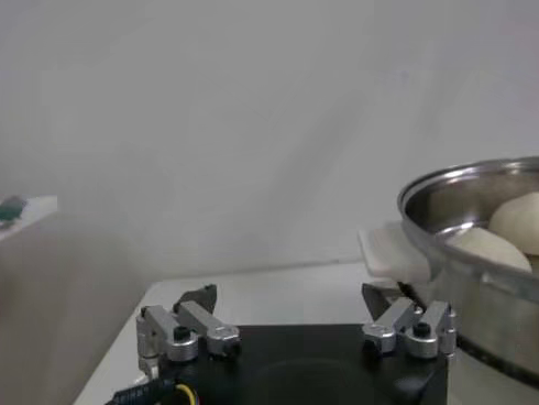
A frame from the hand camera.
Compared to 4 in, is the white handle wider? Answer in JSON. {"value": false}
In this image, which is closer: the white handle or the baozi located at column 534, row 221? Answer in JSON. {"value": "white handle"}
